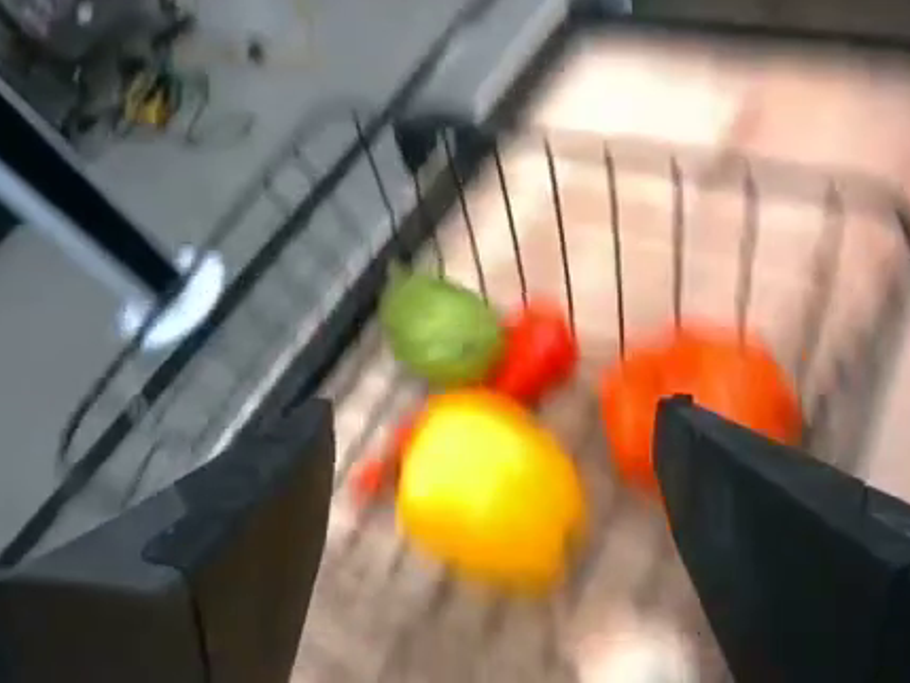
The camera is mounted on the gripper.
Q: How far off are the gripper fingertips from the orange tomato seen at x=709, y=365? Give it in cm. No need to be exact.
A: The gap between the jaw tips and the orange tomato seen at x=709, y=365 is about 20 centimetres.
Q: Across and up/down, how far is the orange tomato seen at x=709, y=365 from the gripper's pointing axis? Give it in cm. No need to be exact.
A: The in-plane displacement from the gripper axis to the orange tomato seen at x=709, y=365 amounts to 10 centimetres to the right and 6 centimetres down.
